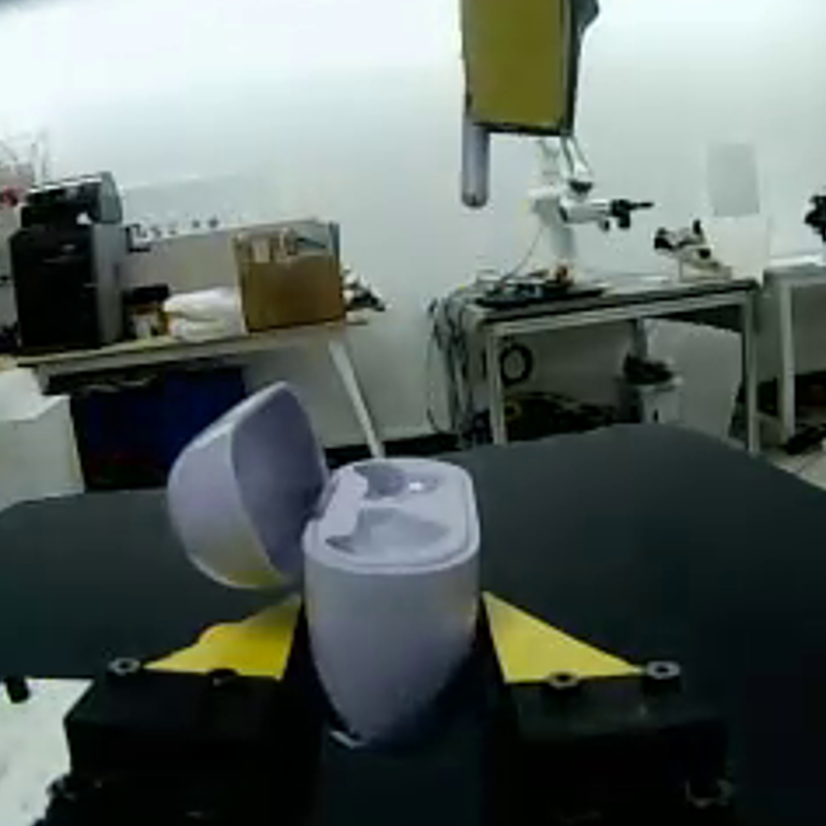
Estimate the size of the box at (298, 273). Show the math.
Actual span ≈ 33.1 cm
Endpoints: (240, 281), (338, 268)
Span in pixels = √((338 − 240)² + (281 − 268)²) = 99 px
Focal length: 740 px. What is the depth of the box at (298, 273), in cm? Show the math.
Depth = focal length × actual span ÷ span in pixels = 740 × 33.1 ÷ 99 = 247.4 cm
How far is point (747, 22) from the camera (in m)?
3.12
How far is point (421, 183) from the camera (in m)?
3.07
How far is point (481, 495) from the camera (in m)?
0.57
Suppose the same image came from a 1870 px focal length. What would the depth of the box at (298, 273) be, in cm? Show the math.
Depth = focal length × actual span ÷ span in pixels = 1870 × 33.1 ÷ 99 = 625.2 cm
